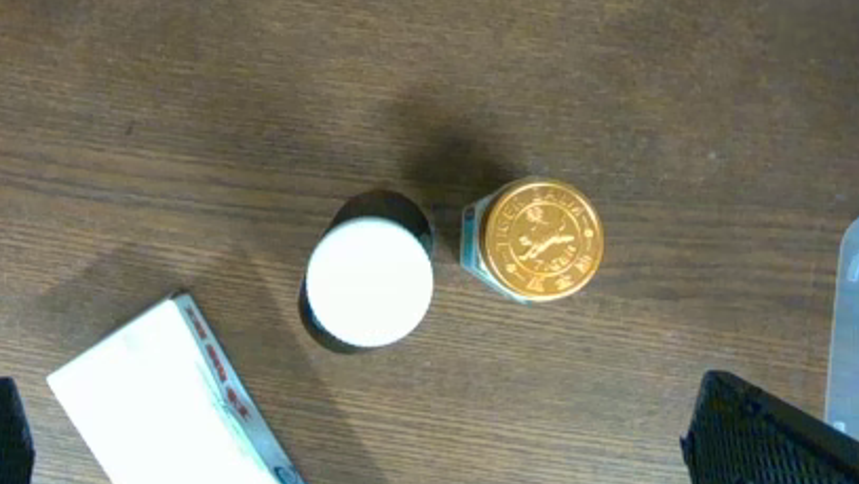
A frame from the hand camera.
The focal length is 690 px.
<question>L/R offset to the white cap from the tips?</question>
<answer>right 0.2 cm</answer>
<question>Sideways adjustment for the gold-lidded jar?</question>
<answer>right 5.5 cm</answer>
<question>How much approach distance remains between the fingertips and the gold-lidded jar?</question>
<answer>~11.7 cm</answer>
